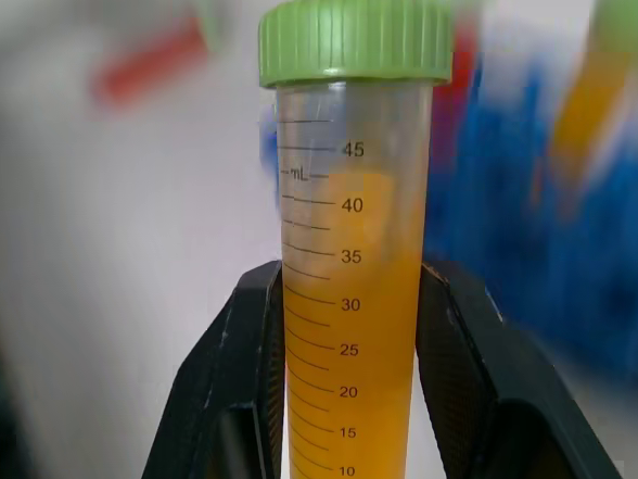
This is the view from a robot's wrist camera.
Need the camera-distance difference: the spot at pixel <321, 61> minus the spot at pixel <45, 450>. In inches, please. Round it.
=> -5 inches.
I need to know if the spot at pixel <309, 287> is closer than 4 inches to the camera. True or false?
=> True.
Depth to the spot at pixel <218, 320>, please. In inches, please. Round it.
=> 3 inches.
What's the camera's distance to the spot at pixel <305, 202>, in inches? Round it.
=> 3 inches.
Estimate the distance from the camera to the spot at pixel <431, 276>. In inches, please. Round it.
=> 3 inches.
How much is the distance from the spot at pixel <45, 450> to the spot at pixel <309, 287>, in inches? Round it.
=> 8 inches.
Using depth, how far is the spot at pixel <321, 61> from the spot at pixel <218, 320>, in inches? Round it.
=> 2 inches.
